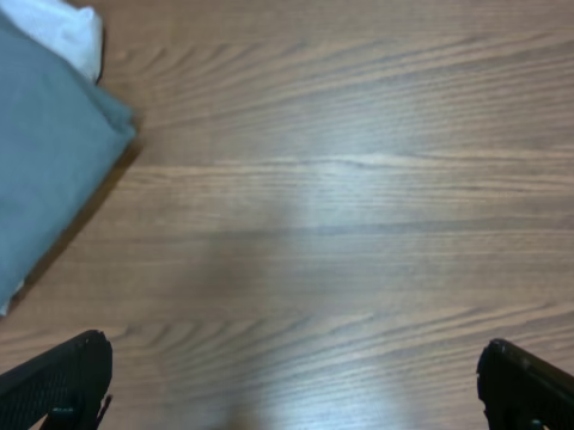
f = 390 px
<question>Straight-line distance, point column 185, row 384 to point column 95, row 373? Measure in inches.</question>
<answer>That's roughly 13.3 in.</answer>
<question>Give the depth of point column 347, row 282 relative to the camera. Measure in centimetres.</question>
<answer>It's 39.5 cm away.</answer>
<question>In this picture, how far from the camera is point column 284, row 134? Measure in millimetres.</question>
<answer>Its depth is about 398 mm.</answer>
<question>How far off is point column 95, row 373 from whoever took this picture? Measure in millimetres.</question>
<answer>Point column 95, row 373 sits about 90 mm away.</answer>
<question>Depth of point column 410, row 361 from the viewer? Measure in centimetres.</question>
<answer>It's 39.3 cm away.</answer>
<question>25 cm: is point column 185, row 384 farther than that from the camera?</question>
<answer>Yes</answer>
